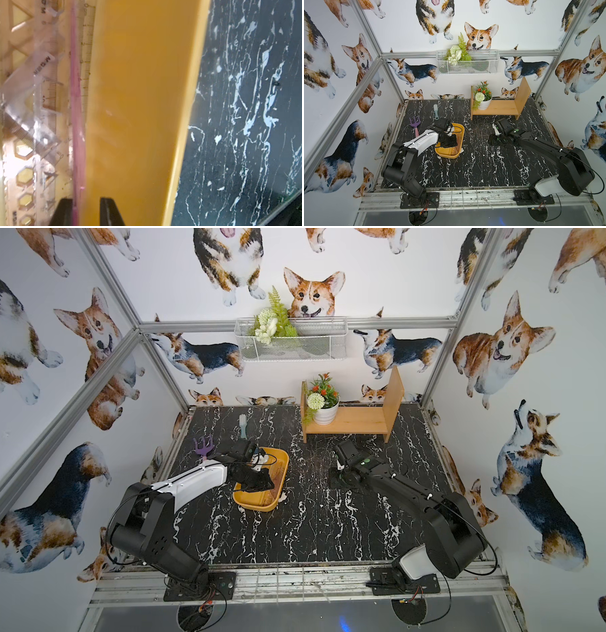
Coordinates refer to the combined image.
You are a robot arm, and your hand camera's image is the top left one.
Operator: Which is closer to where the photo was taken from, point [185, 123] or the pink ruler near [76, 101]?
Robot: Point [185, 123].
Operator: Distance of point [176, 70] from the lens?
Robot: I'd estimate 9.5 centimeters.
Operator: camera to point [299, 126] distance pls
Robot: 40.3 centimeters.
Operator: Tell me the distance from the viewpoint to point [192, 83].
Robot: The camera is 9.4 centimeters from point [192, 83].
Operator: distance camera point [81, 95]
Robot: Its depth is about 12.3 centimeters.
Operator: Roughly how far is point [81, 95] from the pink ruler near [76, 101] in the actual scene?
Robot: My estimate is 0.4 centimeters.
